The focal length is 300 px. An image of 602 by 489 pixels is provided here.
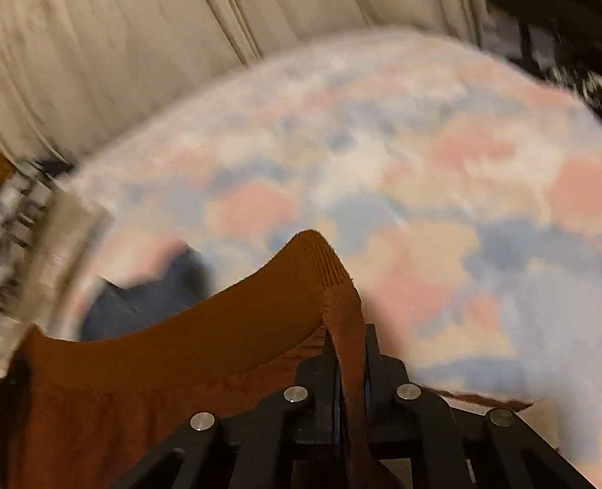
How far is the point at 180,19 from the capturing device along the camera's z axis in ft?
3.315

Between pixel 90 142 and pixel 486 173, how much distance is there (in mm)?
1842

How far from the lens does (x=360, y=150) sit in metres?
0.368

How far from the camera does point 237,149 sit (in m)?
0.487

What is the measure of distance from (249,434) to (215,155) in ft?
1.650

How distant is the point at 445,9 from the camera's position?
2.715 feet

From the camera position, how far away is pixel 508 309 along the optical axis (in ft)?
0.584

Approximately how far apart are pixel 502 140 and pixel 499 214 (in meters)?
0.134

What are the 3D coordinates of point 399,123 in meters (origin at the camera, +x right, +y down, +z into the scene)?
(0.133, -0.170, 0.384)

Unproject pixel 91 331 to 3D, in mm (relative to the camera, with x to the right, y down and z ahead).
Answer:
(-248, 97, 283)

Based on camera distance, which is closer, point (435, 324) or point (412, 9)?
point (435, 324)

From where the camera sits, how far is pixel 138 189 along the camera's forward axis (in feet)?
1.753

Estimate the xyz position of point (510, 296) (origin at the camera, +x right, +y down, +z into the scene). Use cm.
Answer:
(15.3, 3.8, 18.3)

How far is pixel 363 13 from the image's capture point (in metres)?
1.025

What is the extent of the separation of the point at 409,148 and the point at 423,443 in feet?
1.123

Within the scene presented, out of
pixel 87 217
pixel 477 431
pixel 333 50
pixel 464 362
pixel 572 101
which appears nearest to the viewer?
pixel 477 431

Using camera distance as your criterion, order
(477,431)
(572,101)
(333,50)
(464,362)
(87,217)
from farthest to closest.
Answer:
(333,50) → (87,217) → (572,101) → (464,362) → (477,431)

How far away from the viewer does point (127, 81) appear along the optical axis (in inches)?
46.49

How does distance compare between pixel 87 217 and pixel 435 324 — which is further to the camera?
pixel 87 217

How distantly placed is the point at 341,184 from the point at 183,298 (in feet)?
0.668

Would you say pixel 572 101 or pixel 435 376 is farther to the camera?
pixel 572 101

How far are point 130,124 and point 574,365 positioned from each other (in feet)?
5.800

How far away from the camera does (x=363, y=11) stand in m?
1.020
